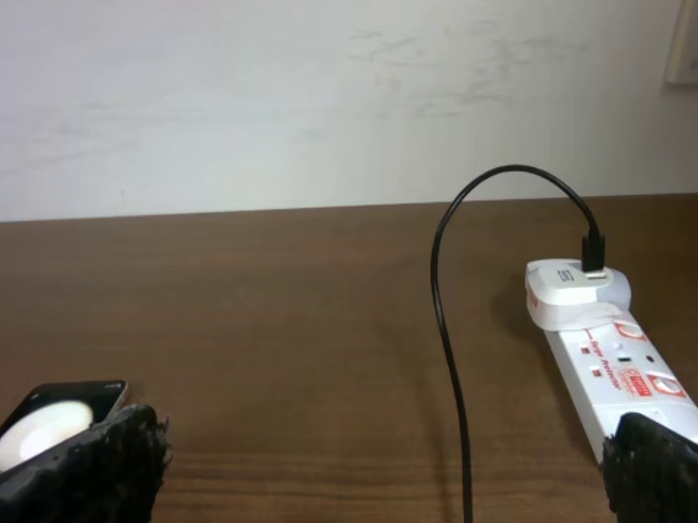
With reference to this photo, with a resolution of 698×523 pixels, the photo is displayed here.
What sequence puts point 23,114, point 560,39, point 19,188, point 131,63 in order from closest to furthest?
point 560,39 < point 131,63 < point 23,114 < point 19,188

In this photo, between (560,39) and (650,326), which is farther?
(560,39)

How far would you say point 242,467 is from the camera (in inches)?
11.60

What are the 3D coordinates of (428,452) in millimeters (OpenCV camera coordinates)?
(49, 118, 288)

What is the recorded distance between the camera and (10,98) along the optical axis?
0.60 meters

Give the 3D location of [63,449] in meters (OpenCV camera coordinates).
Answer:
(-0.043, 0.029, 0.076)

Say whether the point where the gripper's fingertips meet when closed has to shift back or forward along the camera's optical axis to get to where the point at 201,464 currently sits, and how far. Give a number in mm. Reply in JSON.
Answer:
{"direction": "forward", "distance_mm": 206}

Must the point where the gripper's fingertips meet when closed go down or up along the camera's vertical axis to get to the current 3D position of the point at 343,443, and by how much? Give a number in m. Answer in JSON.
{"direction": "down", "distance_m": 0.081}

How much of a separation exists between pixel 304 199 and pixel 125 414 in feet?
1.82

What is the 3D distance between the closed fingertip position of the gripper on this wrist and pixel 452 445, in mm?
221

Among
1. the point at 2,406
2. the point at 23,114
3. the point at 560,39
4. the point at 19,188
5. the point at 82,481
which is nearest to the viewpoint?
the point at 82,481

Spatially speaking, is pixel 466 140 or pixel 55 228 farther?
pixel 55 228

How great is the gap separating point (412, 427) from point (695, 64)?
0.51 m

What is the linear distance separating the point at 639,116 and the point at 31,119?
29.26 inches

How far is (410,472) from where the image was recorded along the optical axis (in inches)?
10.93

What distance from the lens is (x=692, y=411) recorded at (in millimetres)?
262

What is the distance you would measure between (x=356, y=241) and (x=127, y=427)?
46.0cm

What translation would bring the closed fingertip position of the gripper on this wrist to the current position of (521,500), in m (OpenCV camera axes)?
(0.088, 0.099, 0.159)

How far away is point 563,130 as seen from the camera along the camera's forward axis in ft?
1.83

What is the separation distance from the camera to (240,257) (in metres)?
0.53

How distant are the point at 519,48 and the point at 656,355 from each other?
37.5 centimetres

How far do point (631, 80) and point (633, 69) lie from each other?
0.51 inches

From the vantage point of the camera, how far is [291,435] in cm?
31.3

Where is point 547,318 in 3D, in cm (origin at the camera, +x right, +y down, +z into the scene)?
(14.4, 4.2, 33.1)

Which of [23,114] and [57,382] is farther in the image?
[23,114]

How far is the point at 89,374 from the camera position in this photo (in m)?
0.39

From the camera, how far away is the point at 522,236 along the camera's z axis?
1.719 feet
